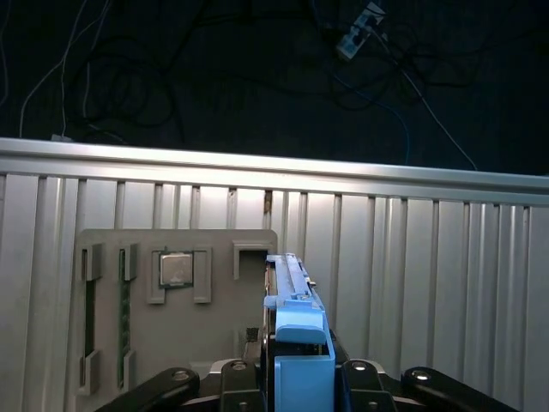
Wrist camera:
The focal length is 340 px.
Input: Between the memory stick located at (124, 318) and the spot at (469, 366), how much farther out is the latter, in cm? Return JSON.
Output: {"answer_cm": 6.0}
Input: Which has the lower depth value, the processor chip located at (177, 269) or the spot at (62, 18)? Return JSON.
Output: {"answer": "processor chip located at (177, 269)"}
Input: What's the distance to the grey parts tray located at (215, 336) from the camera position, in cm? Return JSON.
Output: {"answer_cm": 35.8}
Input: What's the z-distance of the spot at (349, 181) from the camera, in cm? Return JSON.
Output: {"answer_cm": 39.3}
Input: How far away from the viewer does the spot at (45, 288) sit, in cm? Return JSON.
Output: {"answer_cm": 35.1}
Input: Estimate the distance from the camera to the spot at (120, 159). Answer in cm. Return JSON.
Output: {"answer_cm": 36.3}
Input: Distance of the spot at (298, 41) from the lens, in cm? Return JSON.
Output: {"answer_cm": 123.1}
